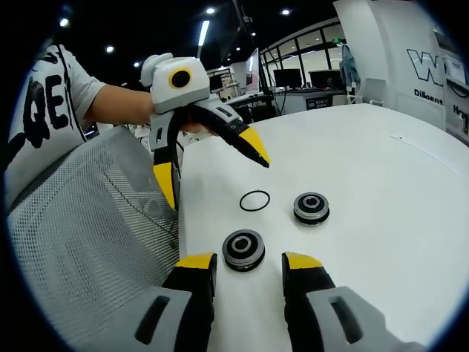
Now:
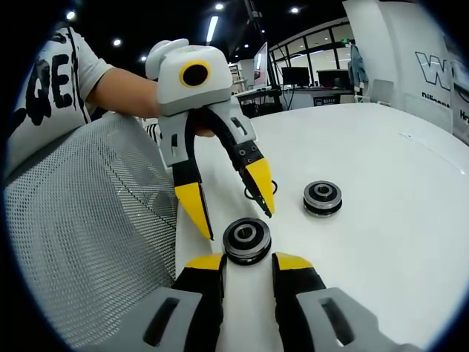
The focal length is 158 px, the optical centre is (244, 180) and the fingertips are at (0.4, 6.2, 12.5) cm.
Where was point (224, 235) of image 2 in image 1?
[223, 245]
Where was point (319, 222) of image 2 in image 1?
[309, 231]
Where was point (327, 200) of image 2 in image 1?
[315, 211]
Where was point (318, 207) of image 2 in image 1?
[307, 218]
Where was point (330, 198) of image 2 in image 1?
[318, 209]
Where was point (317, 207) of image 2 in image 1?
[306, 218]
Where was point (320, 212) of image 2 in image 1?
[309, 222]
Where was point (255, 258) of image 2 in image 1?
[251, 265]
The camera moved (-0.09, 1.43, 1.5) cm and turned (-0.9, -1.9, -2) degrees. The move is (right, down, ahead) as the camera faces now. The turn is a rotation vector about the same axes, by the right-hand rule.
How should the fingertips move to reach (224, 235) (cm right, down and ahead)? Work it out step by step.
Match in image 1: (223, 245)
Lens distortion: small
Without the rotation = (223, 245) rotated by (0.9, 1.9, 2) degrees = (226, 241)
Shift in y = 241 - 235 = 6 px, too small to triangulate
Depth by eye ~ 13.6 cm
Right of the camera ~ -1.8 cm
Down from the camera ~ 5.0 cm
From the fingertips = (right, down, depth) - fingertips = (-1.8, 5.0, 13.6) - (0.4, 6.2, 12.5) = (-2.2, -1.2, 1.1) cm
Would the fingertips close on that exact spot? maybe
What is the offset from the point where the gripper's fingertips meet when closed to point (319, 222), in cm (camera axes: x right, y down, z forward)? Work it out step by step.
Match in image 1: (309, 231)
Lens distortion: too large to triangulate
Depth by eye ~ 14.1 cm
Right of the camera ~ 7.5 cm
Down from the camera ~ 4.2 cm
From the fingertips = (right, down, depth) - fingertips = (7.5, 4.2, 14.1) - (0.4, 6.2, 12.5) = (7.1, -2.0, 1.6) cm
Would the fingertips close on that exact spot? no
